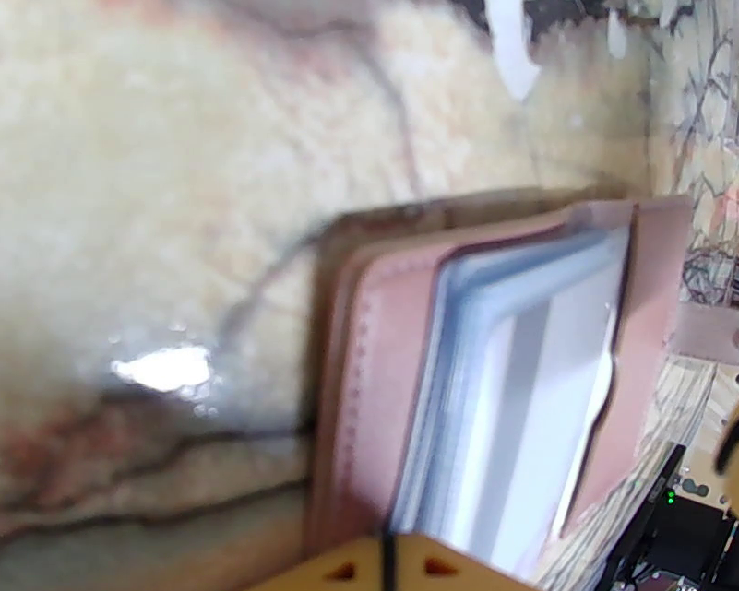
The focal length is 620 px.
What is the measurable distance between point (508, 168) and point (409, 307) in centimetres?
3.9

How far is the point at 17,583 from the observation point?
4.9cm

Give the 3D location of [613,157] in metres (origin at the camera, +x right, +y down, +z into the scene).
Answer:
(0.062, -0.034, 0.145)

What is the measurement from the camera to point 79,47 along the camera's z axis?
0.042 meters

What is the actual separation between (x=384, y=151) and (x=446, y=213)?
0.061ft

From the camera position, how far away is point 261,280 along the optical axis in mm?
66

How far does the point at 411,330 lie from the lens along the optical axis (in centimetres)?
7.9

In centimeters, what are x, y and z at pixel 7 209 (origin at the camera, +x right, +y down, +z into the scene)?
(-2.9, -0.6, 4.2)

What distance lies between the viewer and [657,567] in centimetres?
42.1

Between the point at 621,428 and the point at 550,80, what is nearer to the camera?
the point at 550,80

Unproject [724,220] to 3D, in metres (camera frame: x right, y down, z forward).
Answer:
(0.246, -0.048, 0.372)

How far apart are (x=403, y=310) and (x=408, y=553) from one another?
36mm

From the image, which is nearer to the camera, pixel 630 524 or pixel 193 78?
pixel 193 78

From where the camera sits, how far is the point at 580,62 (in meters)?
0.116

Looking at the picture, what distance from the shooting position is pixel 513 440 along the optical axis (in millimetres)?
103

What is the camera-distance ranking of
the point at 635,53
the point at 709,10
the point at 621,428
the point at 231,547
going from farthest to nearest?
the point at 709,10, the point at 621,428, the point at 635,53, the point at 231,547

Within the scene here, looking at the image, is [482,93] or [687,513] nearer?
[482,93]

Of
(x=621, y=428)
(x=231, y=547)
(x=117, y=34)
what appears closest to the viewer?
(x=117, y=34)

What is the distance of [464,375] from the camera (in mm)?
83

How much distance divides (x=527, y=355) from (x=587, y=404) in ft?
0.163

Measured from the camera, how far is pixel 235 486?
0.071m

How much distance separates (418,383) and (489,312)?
0.044 feet

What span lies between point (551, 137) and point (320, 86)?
6.3 centimetres
